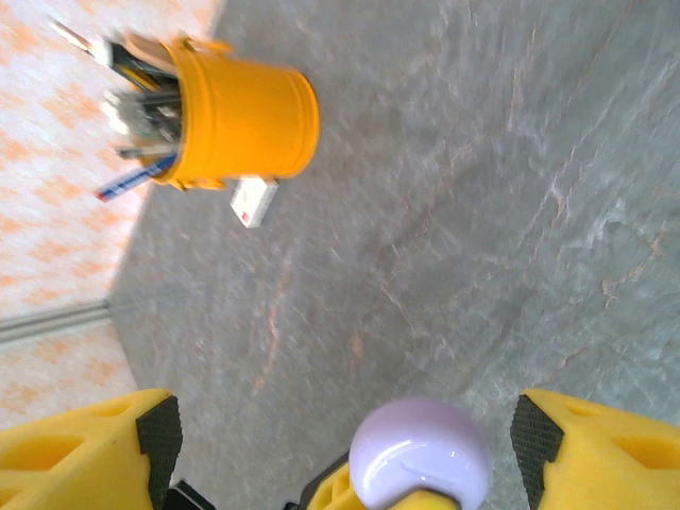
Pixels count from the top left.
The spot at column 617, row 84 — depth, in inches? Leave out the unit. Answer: 7.9
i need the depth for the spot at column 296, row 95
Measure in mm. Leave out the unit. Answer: 322
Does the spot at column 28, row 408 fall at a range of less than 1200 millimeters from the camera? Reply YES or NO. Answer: YES
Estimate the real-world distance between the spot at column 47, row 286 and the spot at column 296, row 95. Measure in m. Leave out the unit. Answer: 0.638
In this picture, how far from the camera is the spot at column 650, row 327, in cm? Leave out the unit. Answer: 20.6
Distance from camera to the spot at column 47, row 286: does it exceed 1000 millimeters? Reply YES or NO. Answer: NO
